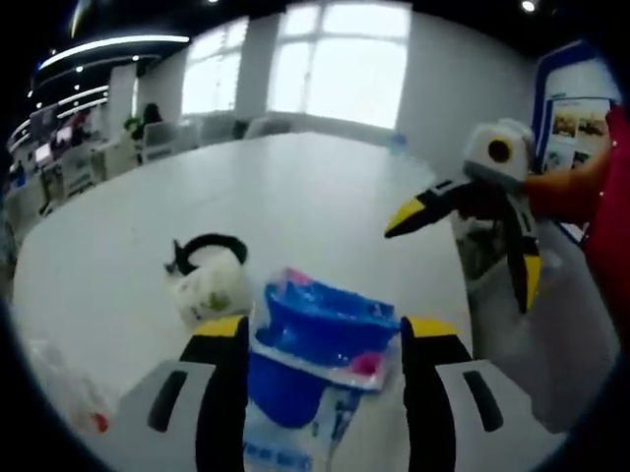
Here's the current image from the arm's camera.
Along the viewing direction, how far away is the spot at pixel <221, 264>? Give it in cm. A rough figure will do. Don't use digits.
Answer:
Nineteen centimetres.
Is the spot at pixel <207, 170> nearer to the camera than the spot at pixel <172, 95>, or the other way round?
Answer:
The spot at pixel <207, 170>.
Could you check if the spot at pixel <316, 109> is closer to the camera than 560 centimetres? Write 1 for yes and 0 for no.
Answer:
1
Let me check the distance from the spot at pixel <428, 71> to the spot at pixel <207, 170>. Give it in cm. A rough figure will do. Don't use digits.
Answer:
Two hundred thirty-three centimetres.
